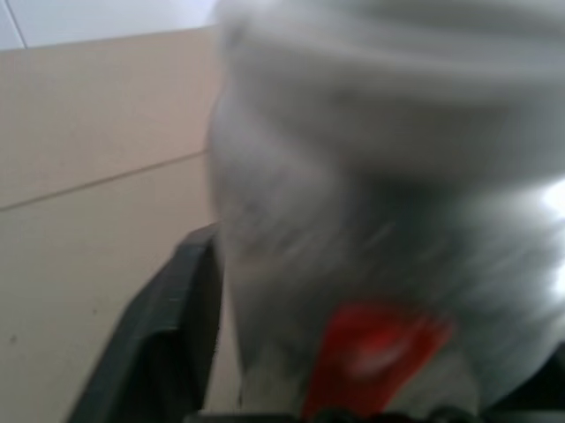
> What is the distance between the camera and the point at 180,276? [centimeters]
Maybe 7.1 centimeters.
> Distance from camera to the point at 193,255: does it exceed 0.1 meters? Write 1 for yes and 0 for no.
0
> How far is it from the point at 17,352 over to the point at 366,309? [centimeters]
Approximately 11.7 centimeters.
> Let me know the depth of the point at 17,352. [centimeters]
About 11.2 centimeters from the camera.
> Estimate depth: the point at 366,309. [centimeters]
Close to 6.3 centimeters.
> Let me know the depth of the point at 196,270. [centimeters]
I'd say 7.2 centimeters.
